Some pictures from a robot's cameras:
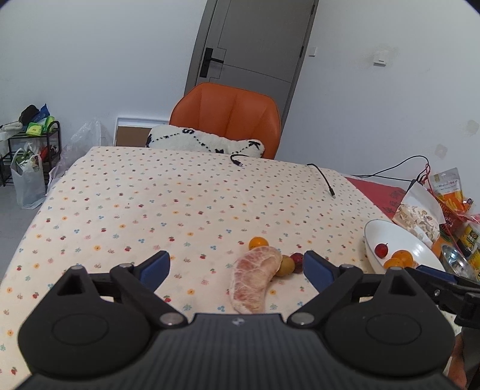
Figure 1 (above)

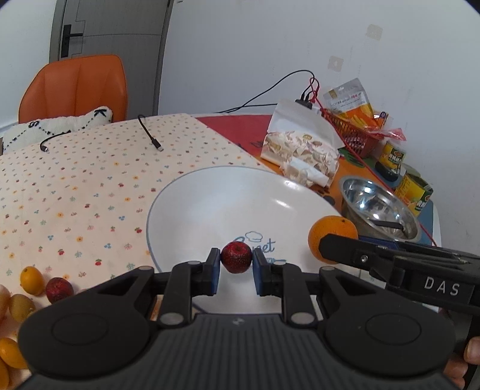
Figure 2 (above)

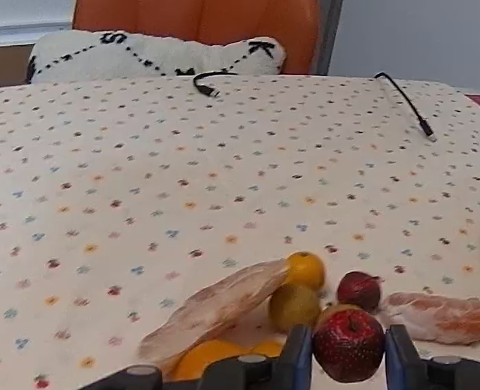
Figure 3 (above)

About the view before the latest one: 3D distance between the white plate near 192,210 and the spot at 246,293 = 10.3 cm
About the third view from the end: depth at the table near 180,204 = 33.1 cm
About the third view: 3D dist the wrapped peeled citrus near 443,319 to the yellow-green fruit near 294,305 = 8.1 cm
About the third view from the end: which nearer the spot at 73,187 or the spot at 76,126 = The spot at 73,187
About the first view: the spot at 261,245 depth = 26.5 cm
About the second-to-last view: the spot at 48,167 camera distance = 25.9 cm
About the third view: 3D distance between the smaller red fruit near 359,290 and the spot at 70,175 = 23.2 cm
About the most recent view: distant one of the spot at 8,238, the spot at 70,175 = The spot at 70,175
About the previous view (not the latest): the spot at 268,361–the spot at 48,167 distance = 39.0 cm
